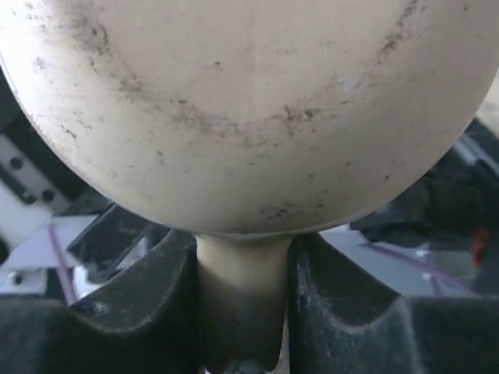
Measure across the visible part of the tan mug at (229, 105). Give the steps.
Real size ~ 8.2 cm
Opposite edges: (21, 105), (477, 105)
Size in the image = 477 - 21 = 456 px
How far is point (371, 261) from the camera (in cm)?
77.5
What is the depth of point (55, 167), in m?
0.235
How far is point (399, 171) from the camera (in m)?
0.093
